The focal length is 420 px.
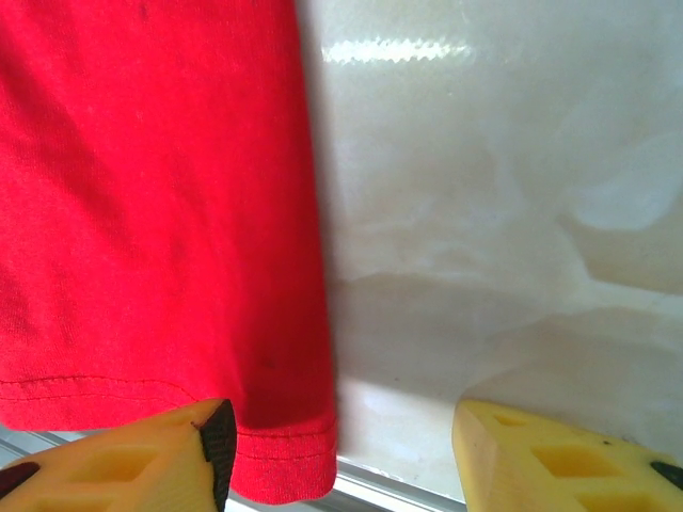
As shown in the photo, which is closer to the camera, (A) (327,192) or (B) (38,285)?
(A) (327,192)

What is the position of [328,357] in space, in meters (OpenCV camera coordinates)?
(-0.003, 0.021, 0.092)

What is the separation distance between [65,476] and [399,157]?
0.070 metres

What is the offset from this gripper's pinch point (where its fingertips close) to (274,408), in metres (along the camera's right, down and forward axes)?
(-0.016, -0.002, 0.003)

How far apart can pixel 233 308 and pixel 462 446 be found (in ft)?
0.185

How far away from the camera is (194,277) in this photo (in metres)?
0.096

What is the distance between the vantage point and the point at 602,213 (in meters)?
0.061

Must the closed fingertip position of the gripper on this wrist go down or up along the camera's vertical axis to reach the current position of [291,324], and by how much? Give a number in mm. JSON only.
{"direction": "up", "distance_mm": 22}

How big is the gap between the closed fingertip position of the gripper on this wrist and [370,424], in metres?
0.010

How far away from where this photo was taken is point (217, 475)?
8.3cm

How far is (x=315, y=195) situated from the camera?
3.11 inches

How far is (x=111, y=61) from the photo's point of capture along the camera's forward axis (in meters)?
0.081

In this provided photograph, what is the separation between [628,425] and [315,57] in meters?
0.083

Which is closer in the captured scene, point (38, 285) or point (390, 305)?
point (390, 305)

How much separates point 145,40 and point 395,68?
0.047 m

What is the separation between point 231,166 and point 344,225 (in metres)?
0.024

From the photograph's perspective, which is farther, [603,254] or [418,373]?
[418,373]

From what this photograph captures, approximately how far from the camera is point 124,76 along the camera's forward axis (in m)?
0.082

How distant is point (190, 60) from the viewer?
0.074m

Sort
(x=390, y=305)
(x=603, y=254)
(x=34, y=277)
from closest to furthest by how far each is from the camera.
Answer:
1. (x=603, y=254)
2. (x=390, y=305)
3. (x=34, y=277)

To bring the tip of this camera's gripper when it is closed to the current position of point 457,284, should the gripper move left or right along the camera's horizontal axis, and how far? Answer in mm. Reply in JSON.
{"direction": "right", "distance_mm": 20}

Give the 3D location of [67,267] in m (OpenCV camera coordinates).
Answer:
(-0.070, 0.002, 0.106)

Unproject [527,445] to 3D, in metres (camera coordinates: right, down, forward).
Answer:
(0.031, 0.031, 0.069)

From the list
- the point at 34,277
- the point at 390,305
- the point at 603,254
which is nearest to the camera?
the point at 603,254

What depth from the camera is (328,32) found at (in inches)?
2.60

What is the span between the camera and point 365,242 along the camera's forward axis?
0.079m

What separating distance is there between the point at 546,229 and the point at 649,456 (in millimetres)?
39
